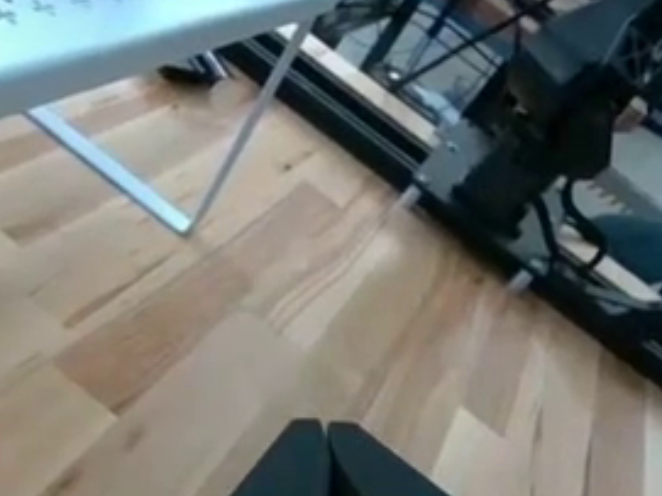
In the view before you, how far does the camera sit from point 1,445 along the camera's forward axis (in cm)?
27.4

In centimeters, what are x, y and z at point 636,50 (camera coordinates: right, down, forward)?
(20.5, -13.2, 57.0)

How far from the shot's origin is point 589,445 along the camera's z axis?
50.5cm

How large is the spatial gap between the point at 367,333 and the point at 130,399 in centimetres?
17.7

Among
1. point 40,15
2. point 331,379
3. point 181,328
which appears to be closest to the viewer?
point 40,15

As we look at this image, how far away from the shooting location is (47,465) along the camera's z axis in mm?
278

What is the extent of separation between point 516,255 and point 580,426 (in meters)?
0.153

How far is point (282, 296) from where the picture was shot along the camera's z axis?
445 millimetres

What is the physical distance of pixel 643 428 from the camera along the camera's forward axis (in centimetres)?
56.5

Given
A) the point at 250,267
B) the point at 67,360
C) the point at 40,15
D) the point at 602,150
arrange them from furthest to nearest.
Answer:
the point at 602,150, the point at 250,267, the point at 67,360, the point at 40,15

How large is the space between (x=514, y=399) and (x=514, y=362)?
4.1 cm

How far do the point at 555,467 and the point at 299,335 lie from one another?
173 millimetres

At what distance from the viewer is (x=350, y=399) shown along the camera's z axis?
1.338 ft

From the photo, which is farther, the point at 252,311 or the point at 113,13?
the point at 252,311

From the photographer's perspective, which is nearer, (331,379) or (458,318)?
(331,379)

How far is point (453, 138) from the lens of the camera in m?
0.722

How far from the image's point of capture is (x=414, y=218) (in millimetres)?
622

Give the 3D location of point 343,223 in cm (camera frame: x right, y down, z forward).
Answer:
(0.7, -1.6, 55.3)

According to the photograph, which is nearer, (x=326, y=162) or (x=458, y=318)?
(x=458, y=318)

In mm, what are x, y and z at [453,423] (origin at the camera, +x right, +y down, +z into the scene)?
(68, 99, 443)

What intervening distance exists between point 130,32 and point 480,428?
1.036ft

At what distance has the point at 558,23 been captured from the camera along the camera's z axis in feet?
1.940

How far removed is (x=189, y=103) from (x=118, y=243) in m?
0.190
